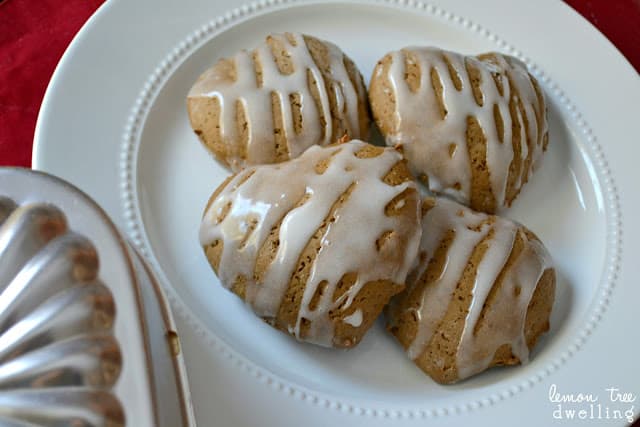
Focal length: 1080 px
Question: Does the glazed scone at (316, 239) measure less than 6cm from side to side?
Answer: nope

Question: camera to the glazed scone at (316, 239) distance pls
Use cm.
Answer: 39.1cm

